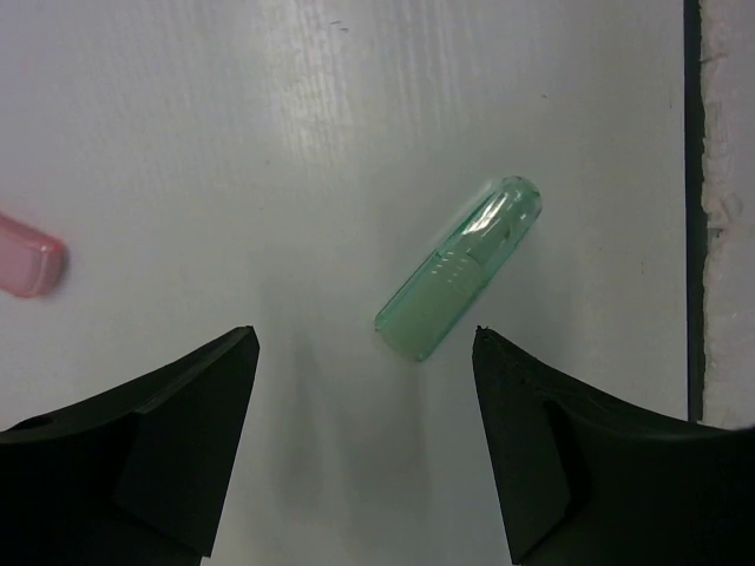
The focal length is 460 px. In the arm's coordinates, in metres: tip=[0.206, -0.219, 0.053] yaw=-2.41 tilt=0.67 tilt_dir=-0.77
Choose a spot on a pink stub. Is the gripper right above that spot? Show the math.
Pink stub: at (32, 256)
Going straight down, the gripper lands at: (371, 305)
Gap right in the picture ~ -0.132 m
Gap up in the picture ~ 0.024 m
Picture right, in the arm's axes = (cos(yaw), sin(yaw)) = (cos(-2.41), sin(-2.41)) = (-0.744, -0.668)
Picture up, in the arm's axes = (-sin(yaw), cos(yaw)) = (0.668, -0.744)
Move = gap right * picture right + gap up * picture up = -0.132 * (-0.744, -0.668) + 0.024 * (0.668, -0.744) = (0.114, 0.070) m
New position = tip + move = (0.206, -0.219) + (0.114, 0.070) = (0.320, -0.149) m
Distance to move = sqrt(0.114**2 + 0.070**2) = 0.134 m
Lined up (within 0.02 m)? 0.134 >= 0.02, so no
